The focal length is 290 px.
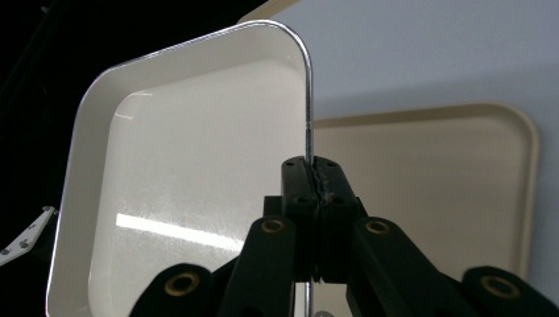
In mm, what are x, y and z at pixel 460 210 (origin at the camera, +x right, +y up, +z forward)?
(120, -34, 186)

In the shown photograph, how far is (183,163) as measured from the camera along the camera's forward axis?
0.646 feet

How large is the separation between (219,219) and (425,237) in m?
0.140

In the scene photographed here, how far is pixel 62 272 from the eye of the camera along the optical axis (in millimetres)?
206

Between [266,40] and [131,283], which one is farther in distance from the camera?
[131,283]

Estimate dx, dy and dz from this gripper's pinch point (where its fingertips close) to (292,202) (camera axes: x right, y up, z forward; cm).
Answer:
(-0.5, -0.4, -3.4)

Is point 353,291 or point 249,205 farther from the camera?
point 249,205

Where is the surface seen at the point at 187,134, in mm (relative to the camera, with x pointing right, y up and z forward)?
(-63, 18, 201)

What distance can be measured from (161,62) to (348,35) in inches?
8.95

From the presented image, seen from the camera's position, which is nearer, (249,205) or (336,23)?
(249,205)

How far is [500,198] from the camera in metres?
0.173

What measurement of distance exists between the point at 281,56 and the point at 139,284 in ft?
0.582

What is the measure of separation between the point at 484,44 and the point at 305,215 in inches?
9.06

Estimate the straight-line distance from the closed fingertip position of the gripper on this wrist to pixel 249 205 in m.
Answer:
0.059

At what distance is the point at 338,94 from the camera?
1.029 ft

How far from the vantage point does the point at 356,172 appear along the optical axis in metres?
0.256

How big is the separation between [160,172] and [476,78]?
24.5 cm

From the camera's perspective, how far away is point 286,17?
0.459 meters

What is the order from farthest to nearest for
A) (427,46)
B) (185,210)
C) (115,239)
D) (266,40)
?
(427,46), (115,239), (185,210), (266,40)

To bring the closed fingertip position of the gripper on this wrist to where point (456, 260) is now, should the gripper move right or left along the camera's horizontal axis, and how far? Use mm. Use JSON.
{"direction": "right", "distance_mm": 103}

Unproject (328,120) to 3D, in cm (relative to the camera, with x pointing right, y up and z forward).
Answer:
(5.2, 3.9, 29.2)

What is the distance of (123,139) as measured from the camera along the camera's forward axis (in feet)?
0.772

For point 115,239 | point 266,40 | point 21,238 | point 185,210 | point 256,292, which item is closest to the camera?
point 256,292

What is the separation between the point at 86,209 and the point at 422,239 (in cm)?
25.2

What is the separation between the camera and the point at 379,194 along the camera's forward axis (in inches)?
9.13

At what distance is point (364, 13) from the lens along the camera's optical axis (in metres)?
0.328

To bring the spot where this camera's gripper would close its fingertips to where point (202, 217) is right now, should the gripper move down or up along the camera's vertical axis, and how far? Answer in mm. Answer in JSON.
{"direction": "down", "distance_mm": 28}
